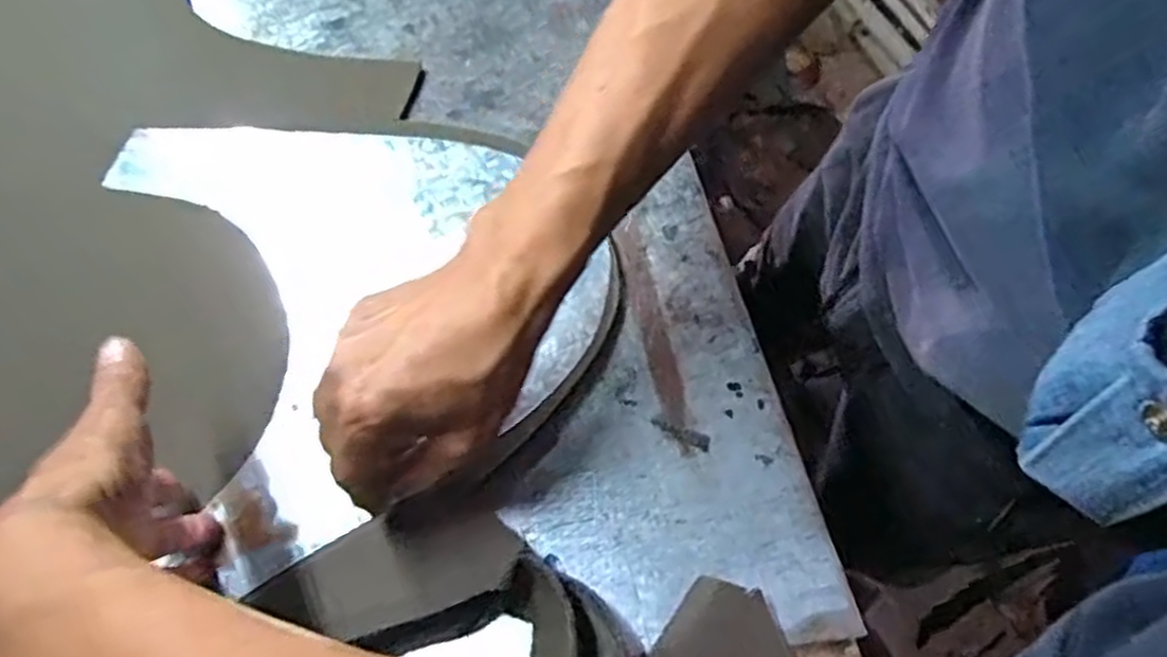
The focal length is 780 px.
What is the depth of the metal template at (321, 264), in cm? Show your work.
Edges: (106, 175), (610, 324)
Actual size ≈ 30.2 cm
Apparent size = √((610 − 106)² + (324 − 175)²) = 526 px
Distance from the camera = focal length × actual size / apparent size = 780 × 30.2 / 526 = 44.8 cm
